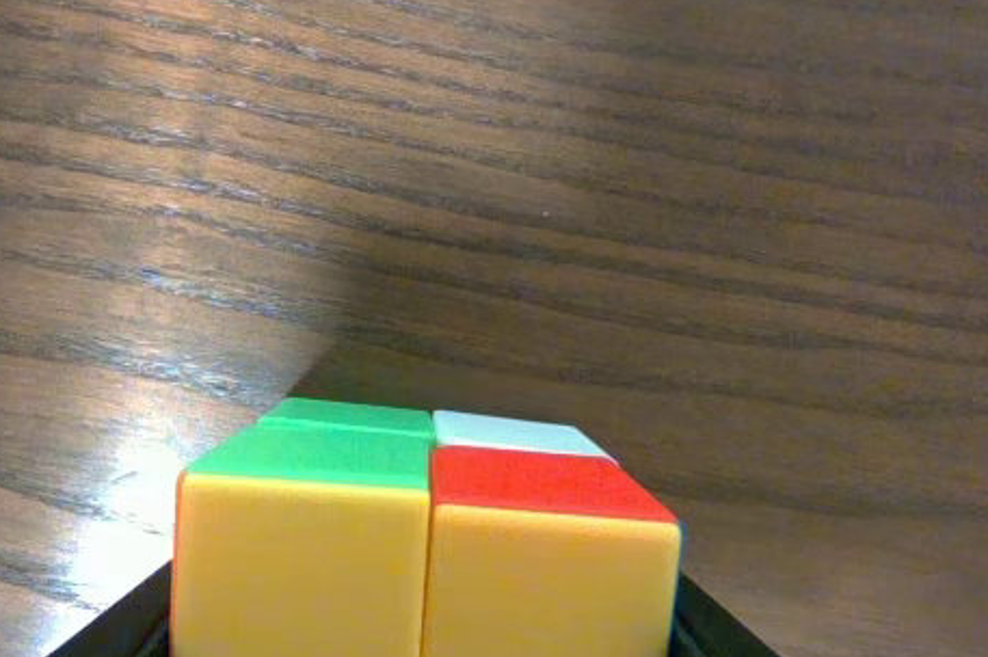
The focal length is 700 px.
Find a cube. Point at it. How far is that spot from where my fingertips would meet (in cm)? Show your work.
Where the fingertips would meet: at (411, 596), depth ≈ 9.5 cm
Cube: at (556, 539), depth ≈ 6.9 cm
Forward = object depth - fingertip depth = 6.9 - 9.5 = -2.6 cm
Right of the fingertips ≈ 1.4 cm
Down from the fingertips ≈ -1.5 cm
Distance = sqrt(forward^2 + right^2 + down^2) = sqrt((-2.6)^2 + 1.4^2 + (-1.5)^2) = 3.3 cm
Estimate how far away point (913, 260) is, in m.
0.121
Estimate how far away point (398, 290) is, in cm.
11.7
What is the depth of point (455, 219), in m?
0.117
